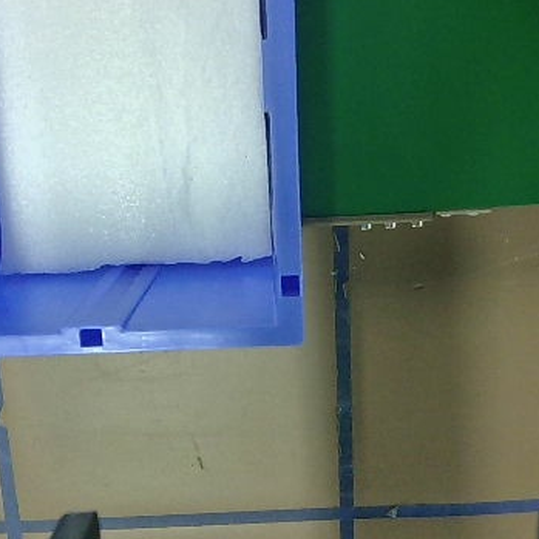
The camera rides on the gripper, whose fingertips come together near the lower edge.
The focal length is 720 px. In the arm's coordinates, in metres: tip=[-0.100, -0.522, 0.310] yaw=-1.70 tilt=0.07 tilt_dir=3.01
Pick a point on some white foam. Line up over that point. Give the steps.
White foam: pixel (115, 5)
Spot straight below the gripper: (286, 323)
Error right in the image: about -0.092 m
Error up in the image: about 0.162 m
Image right, in the arm's axes = (cos(yaw), sin(yaw)) = (cos(-1.70), sin(-1.70)) = (-0.129, -0.992)
Image up, in the arm's axes = (-sin(yaw), cos(yaw)) = (0.992, -0.129)
Move = error right * image right + error up * image up = -0.092 * (-0.129, -0.992) + 0.162 * (0.992, -0.129) = (0.173, 0.070) m
Target = tip + move = (-0.100, -0.522) + (0.173, 0.070) = (0.073, -0.452) m
Distance to move = sqrt(0.173^2 + 0.070^2) = 0.187 m
Lined up before the move (within 0.02 m)? 0.187 >= 0.02, so no
